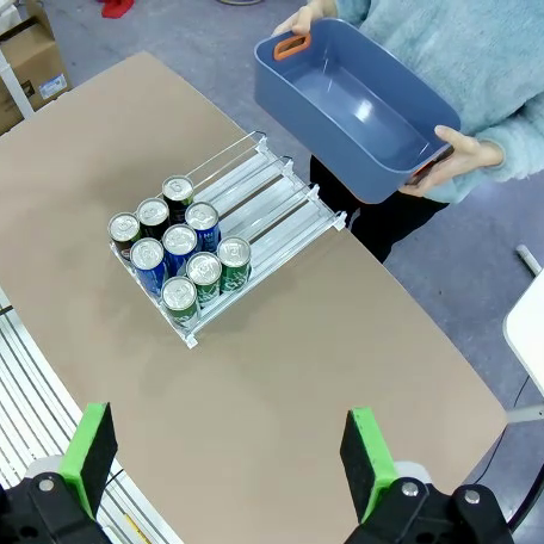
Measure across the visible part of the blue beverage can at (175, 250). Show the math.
Actual size ≈ 4.5 cm
Endpoints: (165, 250), (195, 250)
Size in pixels = 195 − 165 = 30 px
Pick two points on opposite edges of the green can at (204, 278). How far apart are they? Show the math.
Actual size ≈ 4.4 cm
Endpoints: (194, 283), (221, 271)
Size in pixels = √((221 − 194)² + (283 − 271)²) = 30 px
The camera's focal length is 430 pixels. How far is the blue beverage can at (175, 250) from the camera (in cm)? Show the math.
Distance = focal length × actual size ÷ size in pixels = 430 × 4.5 ÷ 30 = 64.5 cm
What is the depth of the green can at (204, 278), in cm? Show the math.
Distance = focal length × actual size ÷ size in pixels = 430 × 4.4 ÷ 30 = 63.1 cm
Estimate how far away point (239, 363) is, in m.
0.724
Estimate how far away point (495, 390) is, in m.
1.587
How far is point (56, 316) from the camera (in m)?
0.753
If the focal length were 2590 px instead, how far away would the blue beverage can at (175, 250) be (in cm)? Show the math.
Distance = focal length × actual size ÷ size in pixels = 2590 × 4.5 ÷ 30 = 388.5 cm
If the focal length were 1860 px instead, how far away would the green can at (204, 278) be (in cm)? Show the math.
Distance = focal length × actual size ÷ size in pixels = 1860 × 4.4 ÷ 30 = 272.8 cm
